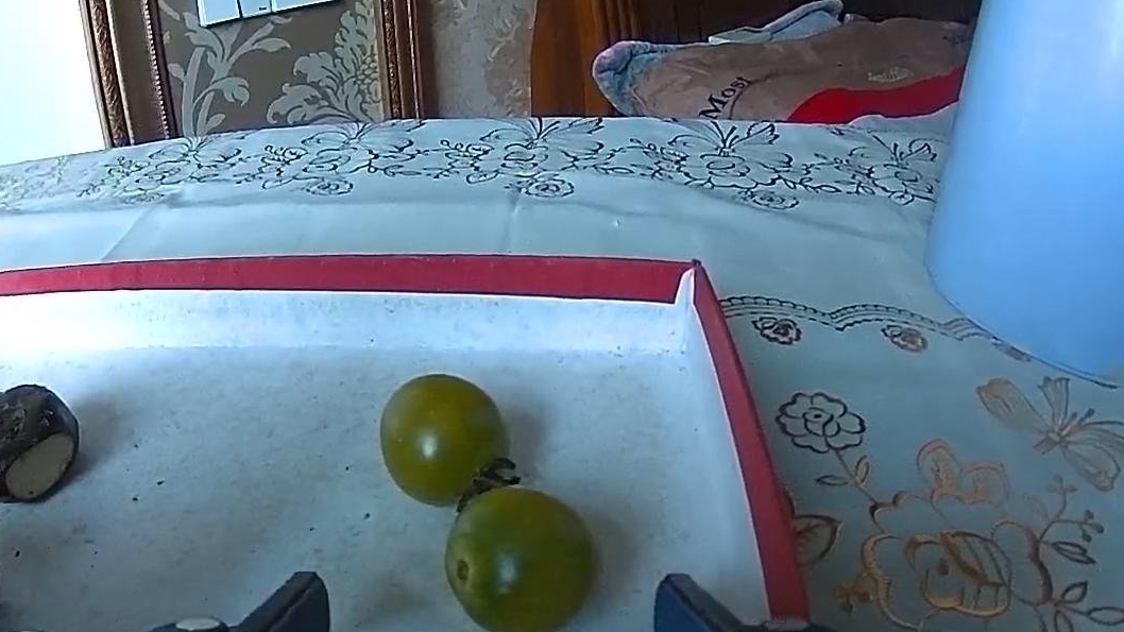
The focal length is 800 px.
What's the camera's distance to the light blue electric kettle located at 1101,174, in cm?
22.9 cm

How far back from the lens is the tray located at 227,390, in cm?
26.2 cm

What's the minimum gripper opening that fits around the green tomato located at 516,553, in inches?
1.3 in

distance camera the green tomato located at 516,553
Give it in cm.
16.4 cm

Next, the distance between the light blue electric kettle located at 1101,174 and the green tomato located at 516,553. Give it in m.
0.266 m

